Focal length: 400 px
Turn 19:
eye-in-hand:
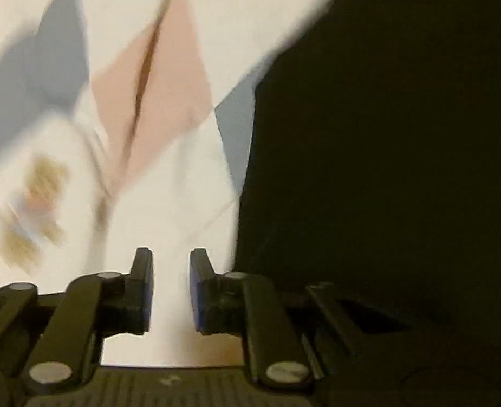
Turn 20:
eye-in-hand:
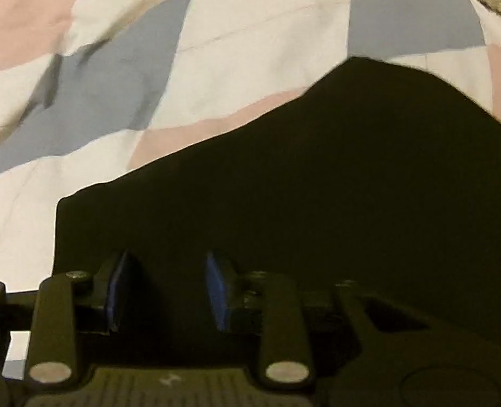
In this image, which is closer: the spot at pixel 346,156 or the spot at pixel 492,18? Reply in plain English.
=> the spot at pixel 346,156
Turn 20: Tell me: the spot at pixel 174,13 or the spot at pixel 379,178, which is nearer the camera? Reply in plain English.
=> The spot at pixel 379,178.
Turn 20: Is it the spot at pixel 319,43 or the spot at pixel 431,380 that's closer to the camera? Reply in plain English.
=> The closer one is the spot at pixel 431,380.
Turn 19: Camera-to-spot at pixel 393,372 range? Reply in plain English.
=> 6.6 cm or so.
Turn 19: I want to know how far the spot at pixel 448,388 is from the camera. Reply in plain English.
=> Its depth is about 5.9 cm.
